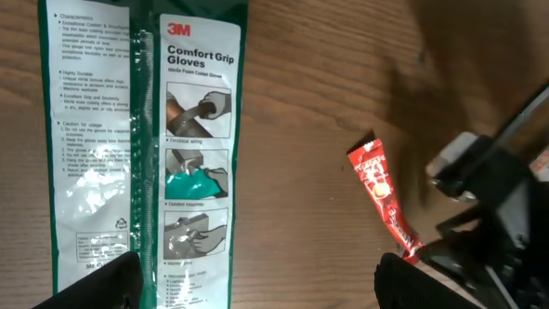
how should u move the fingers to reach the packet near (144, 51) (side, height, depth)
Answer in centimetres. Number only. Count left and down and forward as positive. 7.7, -4.9, 14.8
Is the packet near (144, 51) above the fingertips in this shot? yes
